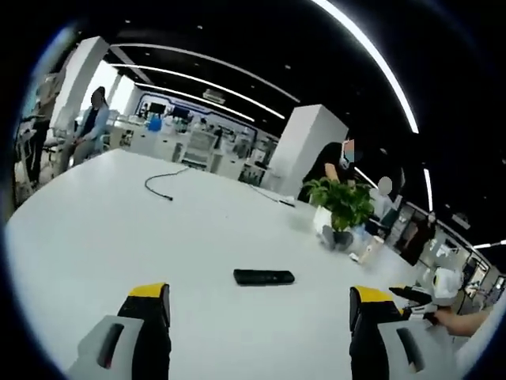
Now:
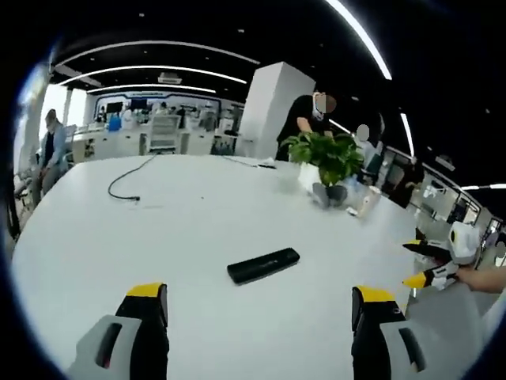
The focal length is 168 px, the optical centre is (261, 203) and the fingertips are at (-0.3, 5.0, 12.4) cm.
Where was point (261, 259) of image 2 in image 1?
[263, 272]
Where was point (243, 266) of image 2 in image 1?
[247, 273]
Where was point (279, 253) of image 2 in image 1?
[279, 272]
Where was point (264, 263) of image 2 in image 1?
[265, 276]
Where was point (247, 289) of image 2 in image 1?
[248, 294]
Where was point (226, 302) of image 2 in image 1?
[228, 302]
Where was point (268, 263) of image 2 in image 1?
[268, 277]
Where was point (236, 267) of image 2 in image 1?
[242, 272]
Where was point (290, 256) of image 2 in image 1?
[287, 277]
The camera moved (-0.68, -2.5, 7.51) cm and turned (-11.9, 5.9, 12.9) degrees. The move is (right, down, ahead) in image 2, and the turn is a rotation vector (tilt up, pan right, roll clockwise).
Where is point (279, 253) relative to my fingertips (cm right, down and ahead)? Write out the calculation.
Match in image 1: (279, 272)
Lens distortion: too large to triangulate
Estimated depth ≈ 32.4 cm
Right of the camera ≈ 3.5 cm
Down from the camera ≈ 10.0 cm
From the fingertips = (right, down, depth) − fingertips = (3.5, 10.0, 32.4) − (-0.3, 5.0, 12.4) = (3.8, 5.0, 20.0) cm
Between the fingers? no
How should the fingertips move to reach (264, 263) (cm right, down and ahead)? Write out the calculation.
Match in image 1: (265, 276)
Lens distortion: too large to triangulate
Estimated depth ≈ 29.2 cm
Right of the camera ≈ 0.5 cm
Down from the camera ≈ 10.9 cm
From the fingertips = (right, down, depth) − fingertips = (0.5, 10.9, 29.2) − (-0.3, 5.0, 12.4) = (0.8, 5.9, 16.8) cm
Between the fingers? no
